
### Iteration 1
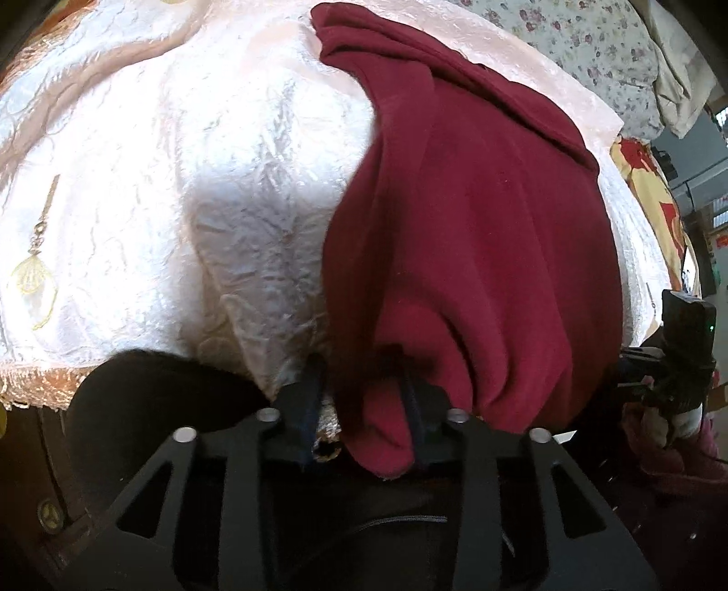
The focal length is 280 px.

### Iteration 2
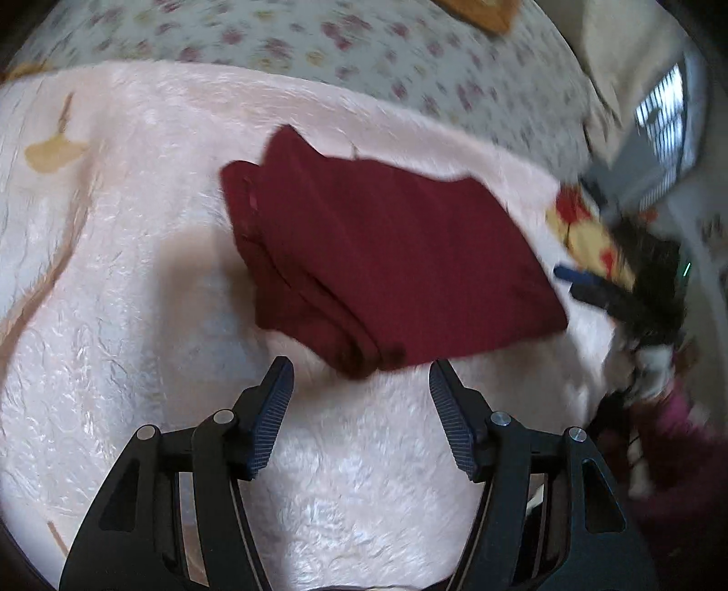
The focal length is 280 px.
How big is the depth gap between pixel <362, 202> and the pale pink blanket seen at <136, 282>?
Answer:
9.2 centimetres
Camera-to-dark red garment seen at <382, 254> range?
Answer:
21.2 centimetres
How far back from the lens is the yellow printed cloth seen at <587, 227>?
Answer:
56.2 centimetres
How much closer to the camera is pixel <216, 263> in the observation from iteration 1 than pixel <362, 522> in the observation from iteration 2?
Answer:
3.2 centimetres
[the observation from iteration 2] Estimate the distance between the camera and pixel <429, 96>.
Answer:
36.1 centimetres
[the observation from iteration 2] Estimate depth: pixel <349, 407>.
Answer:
16.3 centimetres
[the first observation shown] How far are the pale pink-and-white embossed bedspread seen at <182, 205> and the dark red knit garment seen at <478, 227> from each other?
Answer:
14.8 centimetres
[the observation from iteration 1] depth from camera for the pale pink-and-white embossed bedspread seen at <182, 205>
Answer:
10.0 centimetres
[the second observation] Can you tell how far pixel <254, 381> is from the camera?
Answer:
14.4 centimetres
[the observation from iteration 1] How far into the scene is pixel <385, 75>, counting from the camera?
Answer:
15.6 centimetres
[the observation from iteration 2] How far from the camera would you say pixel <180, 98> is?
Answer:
19.5 centimetres
